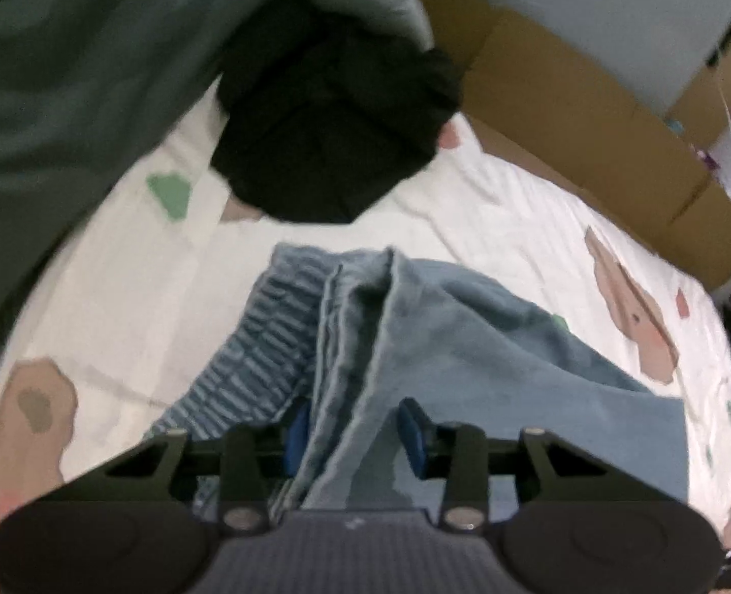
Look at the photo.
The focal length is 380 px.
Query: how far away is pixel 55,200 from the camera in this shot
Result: 187 millimeters
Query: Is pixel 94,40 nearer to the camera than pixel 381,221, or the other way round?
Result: pixel 94,40
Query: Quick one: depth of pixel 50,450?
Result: 150 millimeters
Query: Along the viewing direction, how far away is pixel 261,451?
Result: 86 millimeters
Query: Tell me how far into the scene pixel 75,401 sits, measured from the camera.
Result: 172 millimeters
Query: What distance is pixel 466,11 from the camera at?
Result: 502 millimeters
